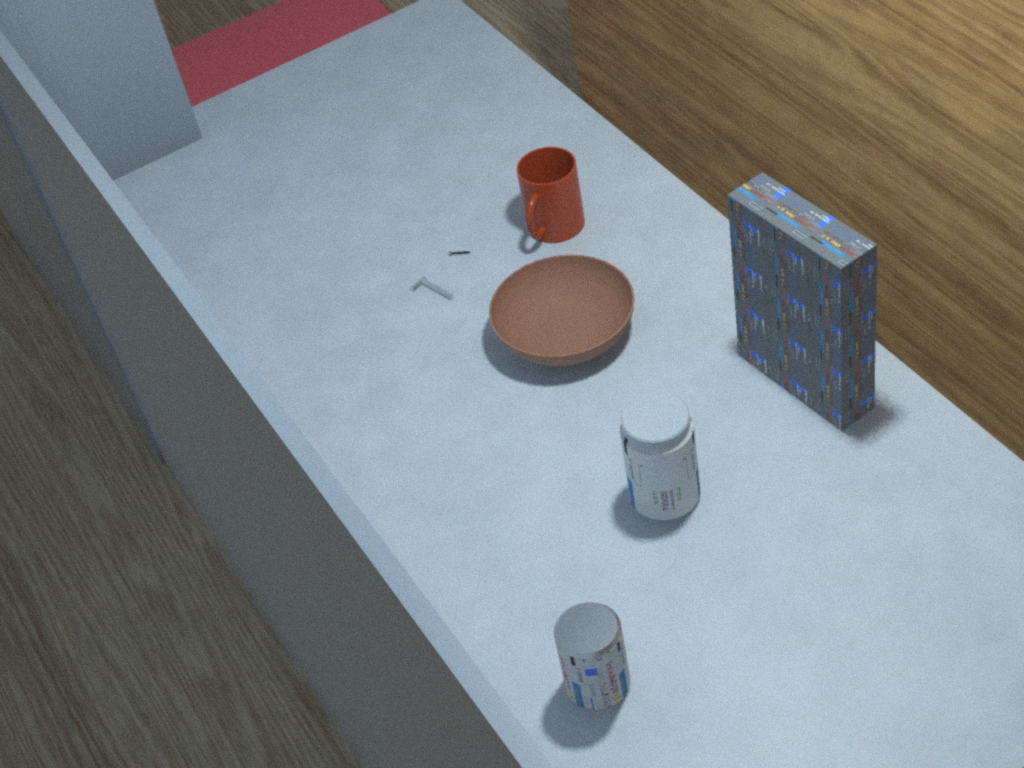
* **which nearer the can at (592, 655) vs the spot at (884, 318):** the can at (592, 655)
* **front-most of the spot at (788, 198), the bowl at (562, 309):** the spot at (788, 198)
* **closer to camera (the jar at (660, 455) vs the hex key at (432, 286)):** the jar
* **distance the can at (592, 655) to the jar at (660, 455):** 0.3 metres
* **spatial distance the hex key at (432, 286) to the spot at (610, 342):** 0.3 metres
